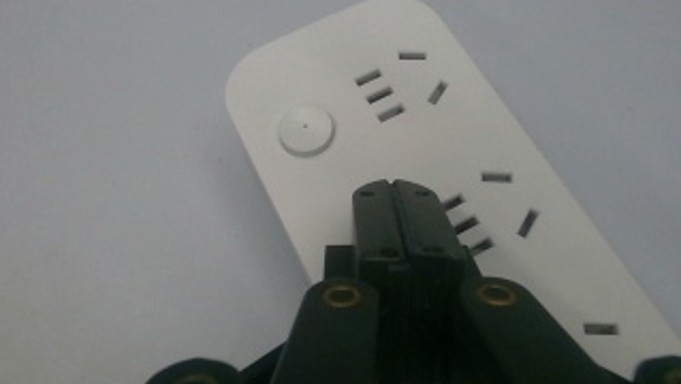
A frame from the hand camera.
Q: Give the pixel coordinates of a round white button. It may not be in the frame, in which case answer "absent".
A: (308, 129)
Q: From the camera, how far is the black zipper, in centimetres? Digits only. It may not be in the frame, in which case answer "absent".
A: absent
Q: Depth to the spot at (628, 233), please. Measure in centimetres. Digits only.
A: 14.3
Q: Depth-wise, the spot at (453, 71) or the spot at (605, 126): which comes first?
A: spot at (453, 71)
